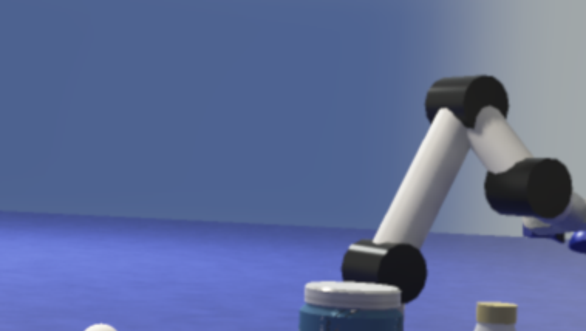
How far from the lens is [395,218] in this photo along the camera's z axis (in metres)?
1.404

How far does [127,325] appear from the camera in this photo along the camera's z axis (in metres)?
1.663

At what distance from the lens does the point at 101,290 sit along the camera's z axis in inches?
84.05

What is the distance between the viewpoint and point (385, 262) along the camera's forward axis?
1366mm

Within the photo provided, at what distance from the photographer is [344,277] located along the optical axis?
4.664 ft
